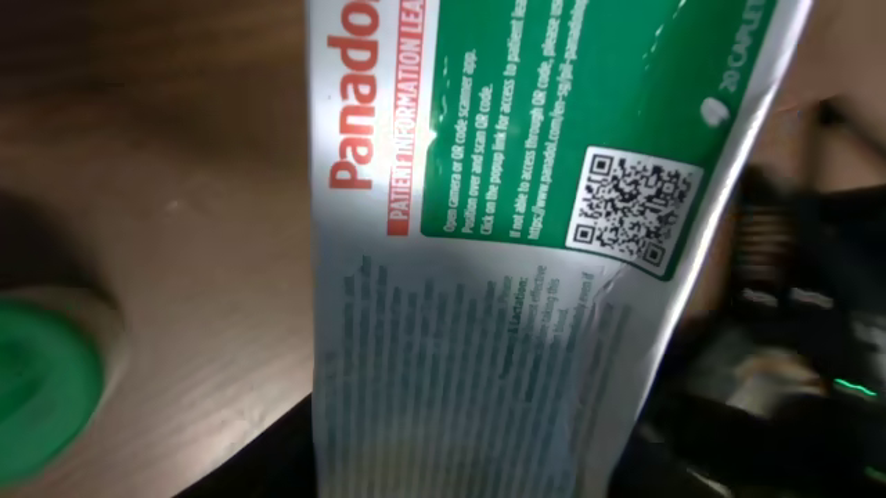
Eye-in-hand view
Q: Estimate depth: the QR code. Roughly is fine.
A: 5 cm
